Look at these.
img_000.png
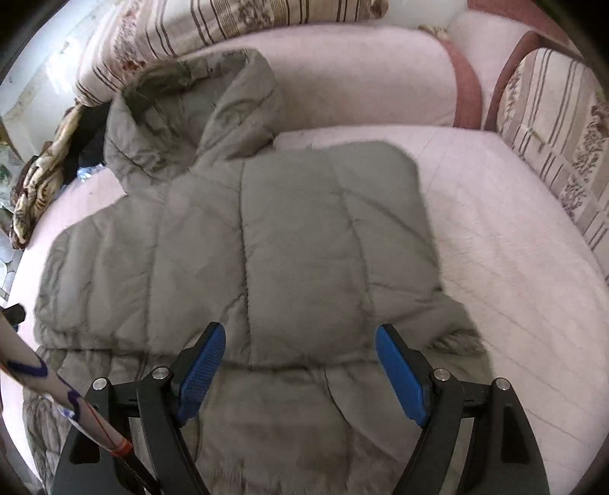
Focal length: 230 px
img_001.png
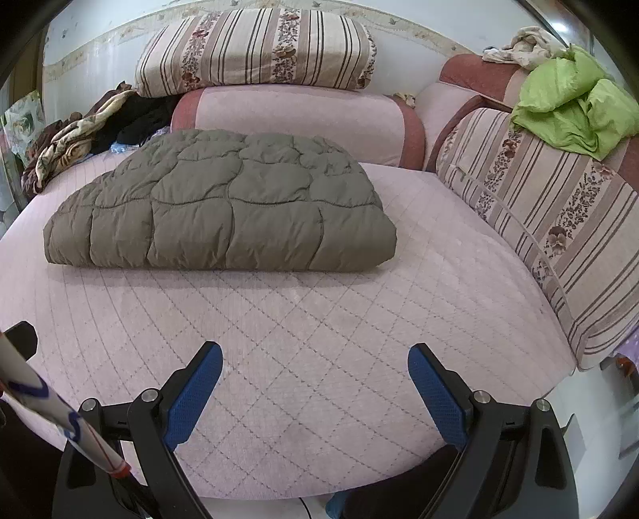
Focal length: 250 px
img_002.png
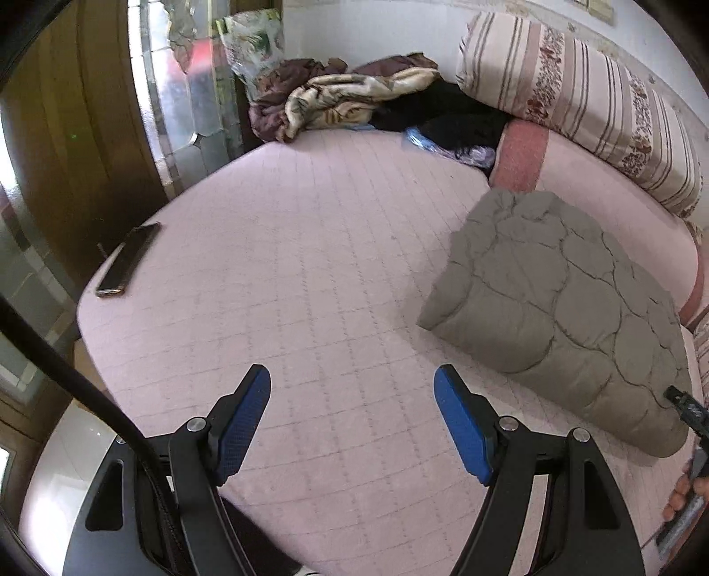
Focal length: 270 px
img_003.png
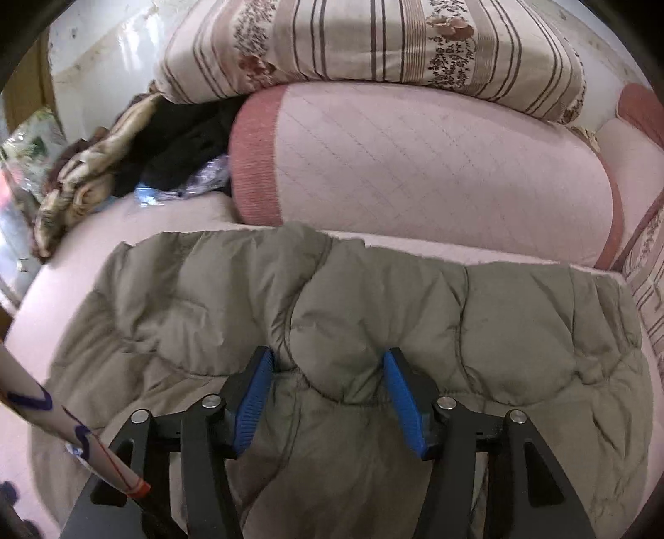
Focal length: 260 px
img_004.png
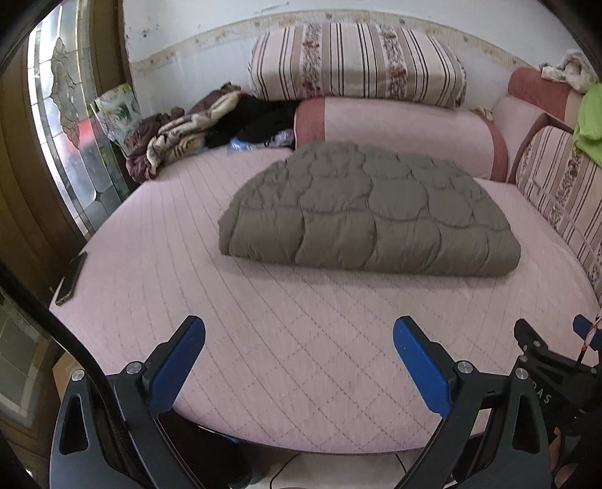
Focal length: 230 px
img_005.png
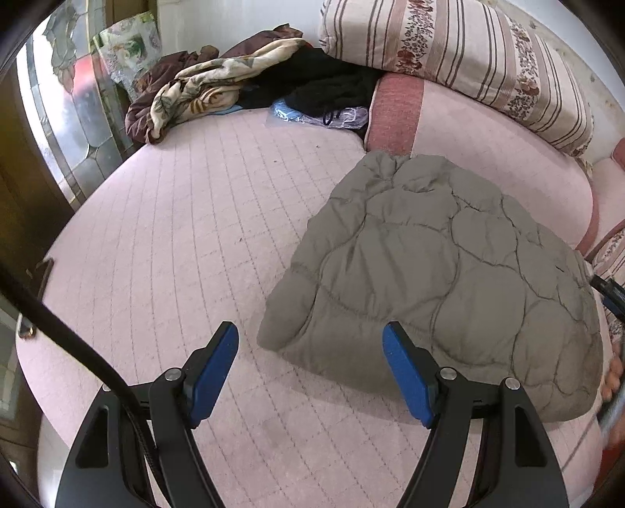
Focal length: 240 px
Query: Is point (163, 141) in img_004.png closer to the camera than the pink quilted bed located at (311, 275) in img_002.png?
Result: No.
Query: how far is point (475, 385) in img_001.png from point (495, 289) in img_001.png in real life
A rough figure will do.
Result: Approximately 20 cm.
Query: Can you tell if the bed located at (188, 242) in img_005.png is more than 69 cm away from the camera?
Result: No.
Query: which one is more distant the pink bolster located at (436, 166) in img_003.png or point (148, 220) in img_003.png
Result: Point (148, 220) in img_003.png.
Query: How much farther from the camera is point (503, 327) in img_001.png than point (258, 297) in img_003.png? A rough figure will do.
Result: 16 cm.
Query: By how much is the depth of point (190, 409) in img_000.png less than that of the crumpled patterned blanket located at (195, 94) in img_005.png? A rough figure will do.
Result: 39 cm.
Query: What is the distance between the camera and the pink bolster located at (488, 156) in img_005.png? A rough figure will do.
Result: Approximately 39 cm.
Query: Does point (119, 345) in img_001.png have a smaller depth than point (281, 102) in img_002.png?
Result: Yes.
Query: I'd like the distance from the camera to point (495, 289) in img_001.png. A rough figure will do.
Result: Approximately 34 cm.
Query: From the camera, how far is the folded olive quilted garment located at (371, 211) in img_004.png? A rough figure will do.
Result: Approximately 31 cm.
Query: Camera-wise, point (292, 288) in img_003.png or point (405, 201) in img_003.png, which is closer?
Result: Point (292, 288) in img_003.png.
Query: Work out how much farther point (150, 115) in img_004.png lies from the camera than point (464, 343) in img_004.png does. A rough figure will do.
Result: Approximately 67 cm.
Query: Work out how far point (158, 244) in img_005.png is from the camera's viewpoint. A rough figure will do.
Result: Approximately 29 cm.
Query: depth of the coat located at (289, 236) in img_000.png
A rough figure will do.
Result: Approximately 16 cm.
